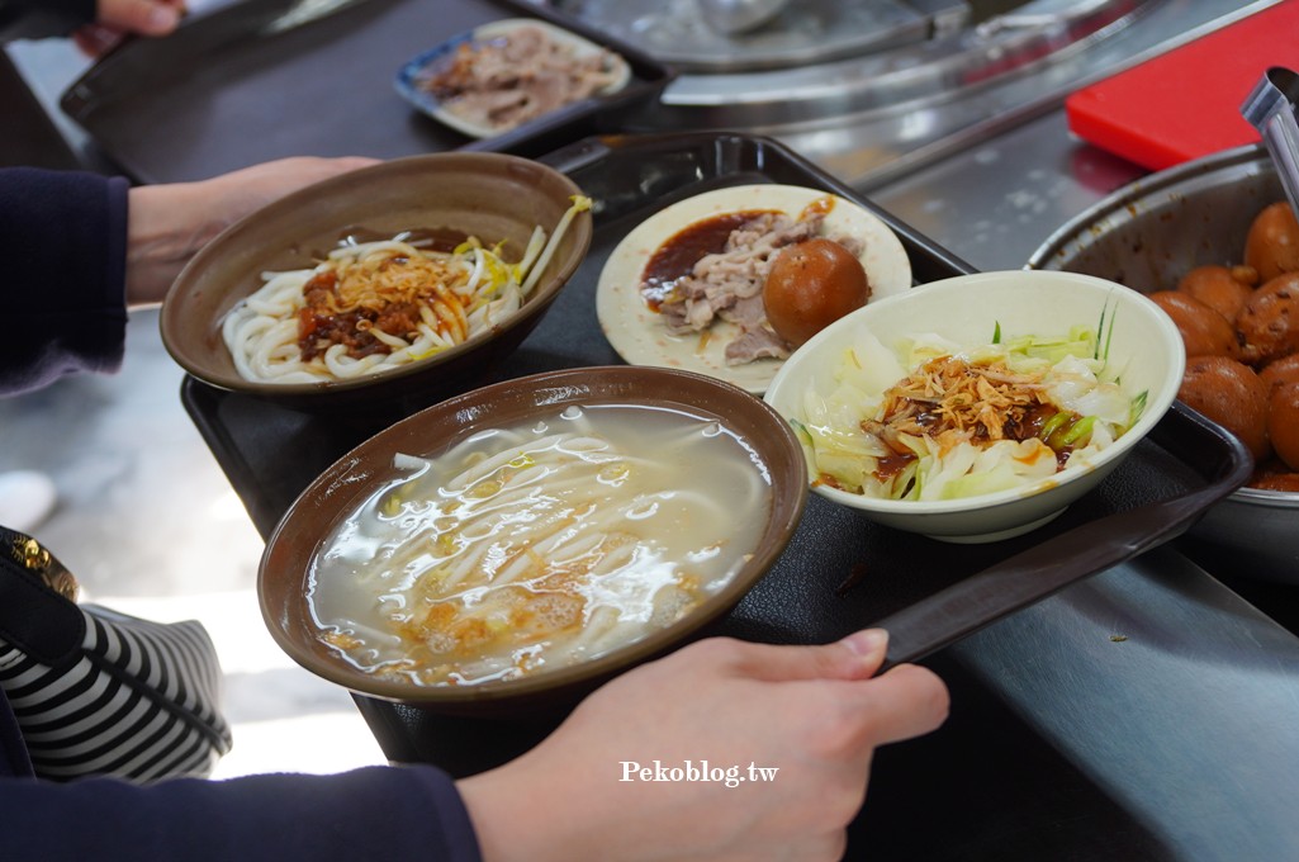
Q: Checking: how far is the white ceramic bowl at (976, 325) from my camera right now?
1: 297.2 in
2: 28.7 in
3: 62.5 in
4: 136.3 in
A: 2
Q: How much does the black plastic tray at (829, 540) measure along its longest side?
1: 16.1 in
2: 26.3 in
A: 1
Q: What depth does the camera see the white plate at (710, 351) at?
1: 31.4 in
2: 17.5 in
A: 1
